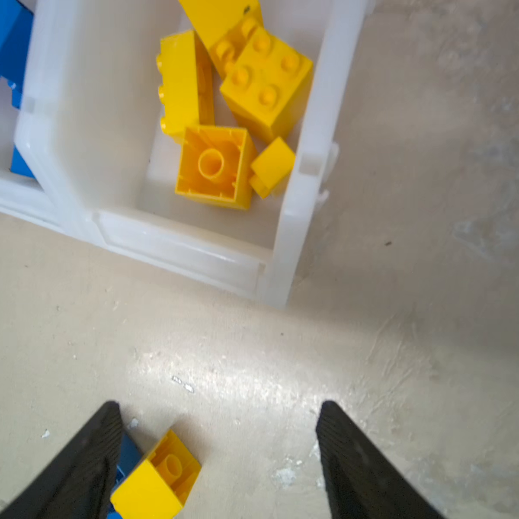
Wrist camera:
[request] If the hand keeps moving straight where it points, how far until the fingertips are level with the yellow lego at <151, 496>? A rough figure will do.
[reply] 3 cm
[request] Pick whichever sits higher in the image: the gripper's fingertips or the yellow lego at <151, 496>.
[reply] the gripper's fingertips
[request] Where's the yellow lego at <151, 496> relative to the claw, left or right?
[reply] left
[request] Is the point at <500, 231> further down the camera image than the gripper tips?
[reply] no
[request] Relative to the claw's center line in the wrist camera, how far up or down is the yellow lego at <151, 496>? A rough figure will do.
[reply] 10 cm down
